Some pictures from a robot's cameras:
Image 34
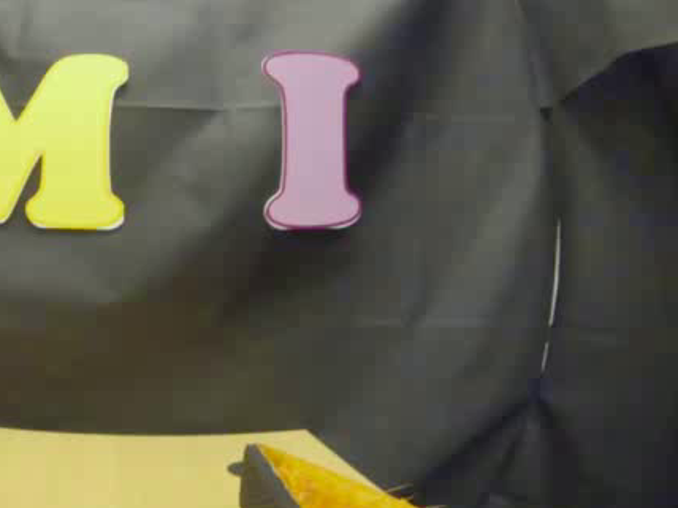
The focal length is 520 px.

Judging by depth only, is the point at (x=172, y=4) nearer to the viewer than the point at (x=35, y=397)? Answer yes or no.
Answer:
no
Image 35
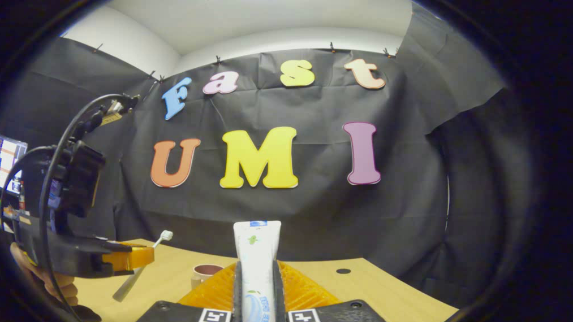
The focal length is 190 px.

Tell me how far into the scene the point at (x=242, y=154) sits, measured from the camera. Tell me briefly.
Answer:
It's 82.5 centimeters away.
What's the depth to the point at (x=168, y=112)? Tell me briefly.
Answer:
That's 103.7 centimeters.
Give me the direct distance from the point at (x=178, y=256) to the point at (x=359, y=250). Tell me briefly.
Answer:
Best guess: 77.1 centimeters.
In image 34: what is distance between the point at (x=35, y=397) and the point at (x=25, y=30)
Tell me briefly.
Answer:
The distance is about 69.7 centimeters.
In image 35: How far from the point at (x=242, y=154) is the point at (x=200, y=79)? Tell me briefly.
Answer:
Somewhere around 83.5 centimeters.
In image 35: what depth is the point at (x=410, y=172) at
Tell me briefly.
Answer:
Its depth is about 63.9 centimeters.
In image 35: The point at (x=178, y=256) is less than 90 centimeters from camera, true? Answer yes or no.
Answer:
yes
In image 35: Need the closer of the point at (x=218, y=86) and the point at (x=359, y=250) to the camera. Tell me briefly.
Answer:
The point at (x=359, y=250), it seems.
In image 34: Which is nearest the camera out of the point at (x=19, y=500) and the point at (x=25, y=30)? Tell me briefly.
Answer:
the point at (x=19, y=500)
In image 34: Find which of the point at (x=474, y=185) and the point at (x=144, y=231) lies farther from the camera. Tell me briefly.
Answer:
Probably the point at (x=474, y=185).
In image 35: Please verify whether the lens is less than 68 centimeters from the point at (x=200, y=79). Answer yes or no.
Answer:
no
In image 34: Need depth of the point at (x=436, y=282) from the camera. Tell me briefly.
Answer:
I'd say 78.2 centimeters.
